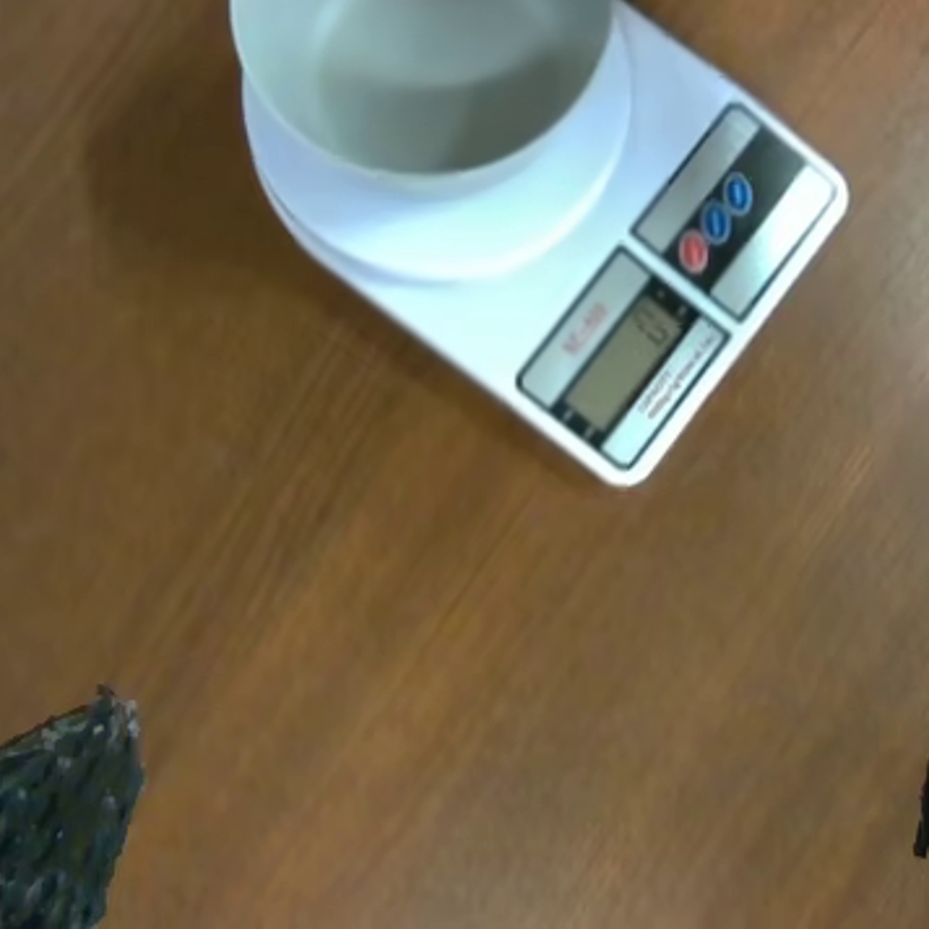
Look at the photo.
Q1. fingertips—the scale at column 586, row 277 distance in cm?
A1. Approximately 24.8 centimetres.

